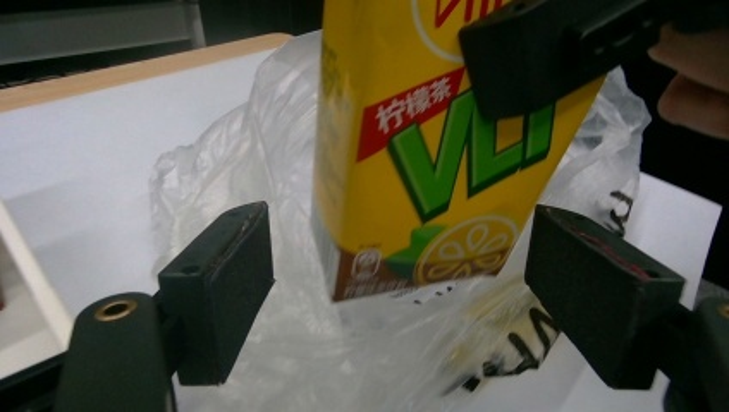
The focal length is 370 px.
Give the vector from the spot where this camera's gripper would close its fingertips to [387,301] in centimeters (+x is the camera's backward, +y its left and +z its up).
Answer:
(-7.0, -0.2, -3.9)

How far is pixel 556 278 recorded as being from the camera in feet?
0.342

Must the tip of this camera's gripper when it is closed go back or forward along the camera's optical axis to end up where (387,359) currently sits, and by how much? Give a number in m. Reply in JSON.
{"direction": "forward", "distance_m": 0.035}

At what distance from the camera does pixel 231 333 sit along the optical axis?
8.9 centimetres

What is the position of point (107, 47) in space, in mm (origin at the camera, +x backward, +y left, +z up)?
(-1419, 988, 613)

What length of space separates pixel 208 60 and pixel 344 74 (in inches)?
18.70

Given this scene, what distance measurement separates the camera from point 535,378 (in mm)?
196

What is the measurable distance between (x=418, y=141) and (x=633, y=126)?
0.930 feet

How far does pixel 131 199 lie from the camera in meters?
0.262

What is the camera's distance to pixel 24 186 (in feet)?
0.852

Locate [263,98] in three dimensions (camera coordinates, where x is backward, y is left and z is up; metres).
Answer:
(-0.228, 0.062, 0.066)

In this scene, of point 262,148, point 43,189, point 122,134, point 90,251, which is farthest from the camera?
point 122,134

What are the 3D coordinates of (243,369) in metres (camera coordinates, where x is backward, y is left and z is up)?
(-0.150, 0.049, -0.066)

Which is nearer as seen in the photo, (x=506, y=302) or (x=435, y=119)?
(x=435, y=119)

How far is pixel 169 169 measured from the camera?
22.6cm

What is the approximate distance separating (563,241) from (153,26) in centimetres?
180.9

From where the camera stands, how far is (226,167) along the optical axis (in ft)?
0.642

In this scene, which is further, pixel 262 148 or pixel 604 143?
pixel 604 143

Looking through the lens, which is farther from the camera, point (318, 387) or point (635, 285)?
point (318, 387)

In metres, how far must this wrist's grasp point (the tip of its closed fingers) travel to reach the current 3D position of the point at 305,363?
0.070

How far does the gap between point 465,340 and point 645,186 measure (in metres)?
0.294

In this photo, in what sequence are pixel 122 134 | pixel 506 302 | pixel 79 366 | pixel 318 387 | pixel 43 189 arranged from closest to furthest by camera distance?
pixel 79 366, pixel 318 387, pixel 506 302, pixel 43 189, pixel 122 134

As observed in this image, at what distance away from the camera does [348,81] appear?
68mm

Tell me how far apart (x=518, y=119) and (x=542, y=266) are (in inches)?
2.06

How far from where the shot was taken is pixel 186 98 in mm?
375

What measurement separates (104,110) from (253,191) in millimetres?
255

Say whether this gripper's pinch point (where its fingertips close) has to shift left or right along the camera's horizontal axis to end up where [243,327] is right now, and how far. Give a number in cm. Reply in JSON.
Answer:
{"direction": "left", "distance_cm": 4.1}
